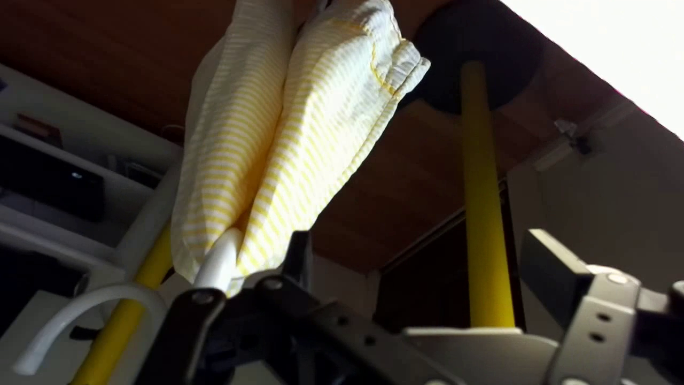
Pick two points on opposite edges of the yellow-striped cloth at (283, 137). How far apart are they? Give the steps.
True size: about 14.4 cm
Edge pixels: (208, 84), (345, 181)
Size in pixels = sqrt((345 - 208)^2 + (181 - 84)^2) = 168 px
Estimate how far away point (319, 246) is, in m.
1.918
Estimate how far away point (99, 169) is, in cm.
130.7
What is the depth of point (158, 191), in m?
1.324
